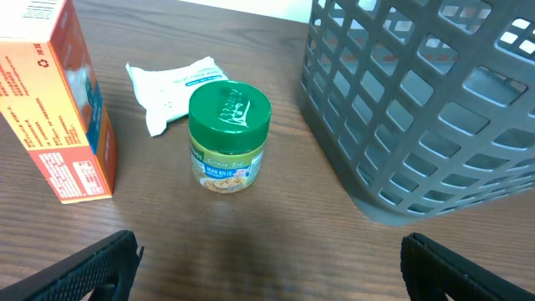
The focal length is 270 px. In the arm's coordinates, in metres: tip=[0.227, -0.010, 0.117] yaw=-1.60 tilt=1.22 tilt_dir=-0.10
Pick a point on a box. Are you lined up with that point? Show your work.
Box: at (58, 109)
Where the gripper would land if it went straight down: below the image
Offset right in the image ≈ -0.124 m
Offset up in the image ≈ 0.087 m
Image right, in the arm's axes = (cos(yaw), sin(yaw)) = (cos(-1.60), sin(-1.60)) = (-0.029, -1.000)
Image up, in the arm's axes = (-sin(yaw), cos(yaw)) = (1.000, -0.029)
Move = offset right × image right + offset up × image up = -0.124 × (-0.029, -1.000) + 0.087 × (1.000, -0.029) = (0.091, 0.121) m
Target = tip + move = (0.227, -0.010) + (0.091, 0.121) = (0.318, 0.111) m
Length of the move = √(0.091² + 0.121²) = 0.151 m
Lined up (within 0.02 m)? 0.151 ≥ 0.02, so no
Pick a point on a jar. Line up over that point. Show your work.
Jar: at (228, 133)
Where the gripper would land if it went straight down: below the image
Offset right in the image ≈ -0.022 m
Offset up in the image ≈ 0.103 m
Image right, in the arm's axes = (cos(yaw), sin(yaw)) = (cos(-1.60), sin(-1.60)) = (-0.029, -1.000)
Image up, in the arm's axes = (-sin(yaw), cos(yaw)) = (1.000, -0.029)
Move = offset right × image right + offset up × image up = -0.022 × (-0.029, -1.000) + 0.103 × (1.000, -0.029) = (0.104, 0.019) m
Target = tip + move = (0.227, -0.010) + (0.104, 0.019) = (0.331, 0.009) m
Length of the move = √(0.104² + 0.019²) = 0.106 m
Already lined up (within 0.02 m)? 0.106 ≥ 0.02, so no
